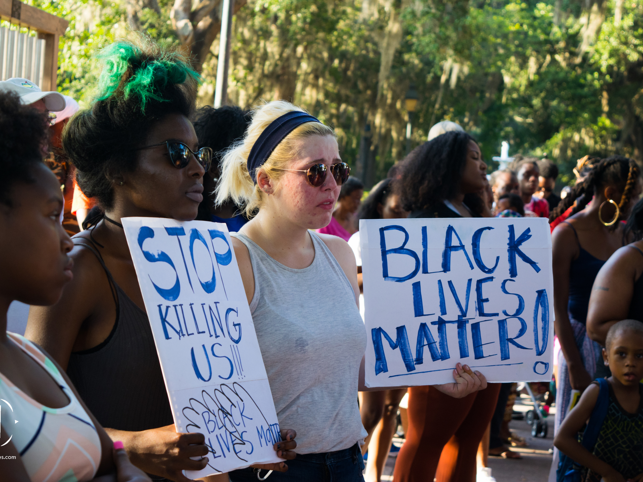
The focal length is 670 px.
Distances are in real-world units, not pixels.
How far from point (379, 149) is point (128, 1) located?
11.4 m

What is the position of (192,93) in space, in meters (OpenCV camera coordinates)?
(-0.38, -0.44, 2.00)

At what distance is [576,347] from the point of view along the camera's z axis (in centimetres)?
381

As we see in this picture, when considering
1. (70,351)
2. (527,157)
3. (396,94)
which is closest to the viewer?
(70,351)

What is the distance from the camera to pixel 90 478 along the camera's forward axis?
131 cm

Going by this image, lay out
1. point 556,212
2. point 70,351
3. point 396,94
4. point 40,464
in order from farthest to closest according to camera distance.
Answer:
point 396,94
point 556,212
point 70,351
point 40,464

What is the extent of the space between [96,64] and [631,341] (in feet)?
8.08

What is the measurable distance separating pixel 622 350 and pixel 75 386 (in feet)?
7.83

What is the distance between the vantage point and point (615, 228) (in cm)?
411

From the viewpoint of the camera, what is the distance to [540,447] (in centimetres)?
576

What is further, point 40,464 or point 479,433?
point 479,433

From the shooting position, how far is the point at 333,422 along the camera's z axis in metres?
2.11

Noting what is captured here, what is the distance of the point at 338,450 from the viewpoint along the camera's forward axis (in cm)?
213

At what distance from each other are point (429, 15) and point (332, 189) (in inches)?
522

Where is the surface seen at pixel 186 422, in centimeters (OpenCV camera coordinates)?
(-34, 46, 168)

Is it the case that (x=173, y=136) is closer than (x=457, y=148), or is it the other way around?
(x=173, y=136)

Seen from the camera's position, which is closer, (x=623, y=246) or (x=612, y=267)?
(x=612, y=267)

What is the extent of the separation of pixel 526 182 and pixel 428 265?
516 centimetres

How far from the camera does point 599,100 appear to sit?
19.6m

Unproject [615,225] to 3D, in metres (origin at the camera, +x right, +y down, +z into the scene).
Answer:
(1.78, -0.09, 4.11)

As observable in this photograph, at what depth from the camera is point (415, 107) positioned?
49.3 feet

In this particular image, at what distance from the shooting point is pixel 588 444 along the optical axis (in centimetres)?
316

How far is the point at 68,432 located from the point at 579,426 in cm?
262
